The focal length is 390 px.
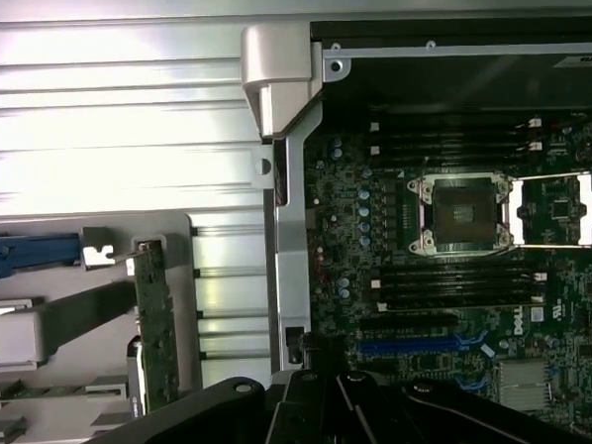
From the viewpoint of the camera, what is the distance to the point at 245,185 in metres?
0.369

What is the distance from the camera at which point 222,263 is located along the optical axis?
370mm

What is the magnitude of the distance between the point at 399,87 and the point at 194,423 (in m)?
0.267

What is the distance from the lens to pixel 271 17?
367 millimetres

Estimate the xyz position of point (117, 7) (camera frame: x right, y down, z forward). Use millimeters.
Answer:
(-168, -201, 370)

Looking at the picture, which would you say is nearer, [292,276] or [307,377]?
[307,377]

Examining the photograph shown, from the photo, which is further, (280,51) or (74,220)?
(74,220)

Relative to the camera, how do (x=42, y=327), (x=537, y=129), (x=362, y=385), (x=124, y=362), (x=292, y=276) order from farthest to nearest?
(x=124, y=362) > (x=537, y=129) > (x=42, y=327) > (x=292, y=276) > (x=362, y=385)

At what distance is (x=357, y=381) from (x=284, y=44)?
0.169 m

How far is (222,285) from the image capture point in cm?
37.0

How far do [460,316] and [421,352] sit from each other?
4.9cm

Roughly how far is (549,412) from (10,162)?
561mm

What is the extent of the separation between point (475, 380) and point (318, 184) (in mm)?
232

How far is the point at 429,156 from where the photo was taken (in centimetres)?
35.2

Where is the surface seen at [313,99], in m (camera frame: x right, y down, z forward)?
(0.009, -0.065, 0.208)

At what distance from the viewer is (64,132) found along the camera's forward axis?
372 mm

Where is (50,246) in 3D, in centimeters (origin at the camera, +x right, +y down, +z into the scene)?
(-18.3, 1.8, 29.1)

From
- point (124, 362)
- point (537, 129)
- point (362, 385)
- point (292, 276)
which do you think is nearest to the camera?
point (362, 385)

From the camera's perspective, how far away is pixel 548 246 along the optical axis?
33.8 cm

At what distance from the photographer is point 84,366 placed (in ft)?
1.196

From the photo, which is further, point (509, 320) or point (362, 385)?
point (509, 320)

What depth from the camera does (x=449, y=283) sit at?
1.150 ft

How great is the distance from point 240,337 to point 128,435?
0.299 metres
